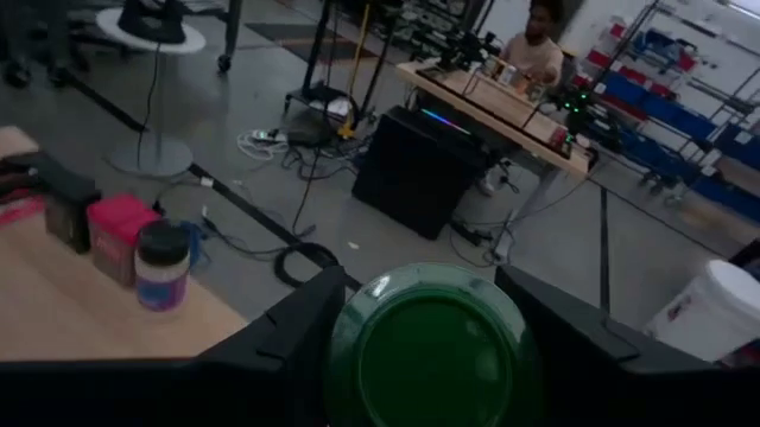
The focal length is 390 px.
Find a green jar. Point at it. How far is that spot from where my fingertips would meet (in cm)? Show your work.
Where the fingertips would meet: at (420, 280), depth ≈ 10.9 cm
Green jar: at (428, 348), depth ≈ 7.6 cm
Forward = object depth - fingertip depth = 7.6 - 10.9 = -3.3 cm
Right of the fingertips ≈ -0.2 cm
Down from the fingertips ≈ 0.8 cm
Total distance = √(forward² + right² + down²) = √((-3.3)² + (-0.2)² + 0.8²) = 3.4 cm
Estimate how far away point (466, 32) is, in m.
2.446
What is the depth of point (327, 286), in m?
0.089
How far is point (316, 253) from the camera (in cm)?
191.8
